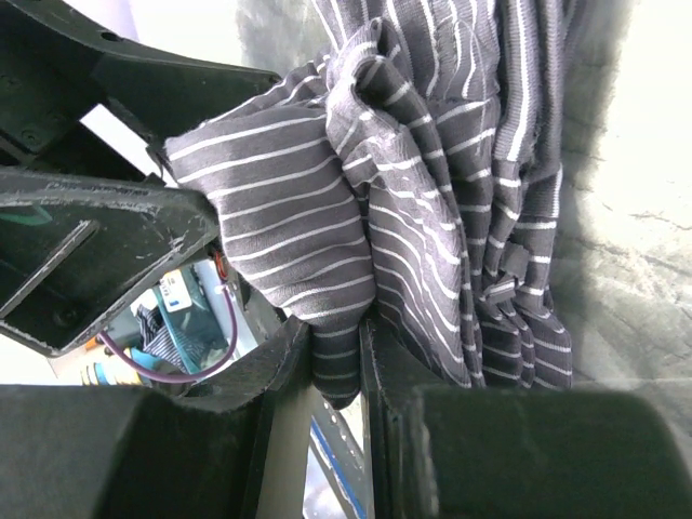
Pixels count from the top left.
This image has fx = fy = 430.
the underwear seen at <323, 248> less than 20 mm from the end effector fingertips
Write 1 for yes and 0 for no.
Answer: 0
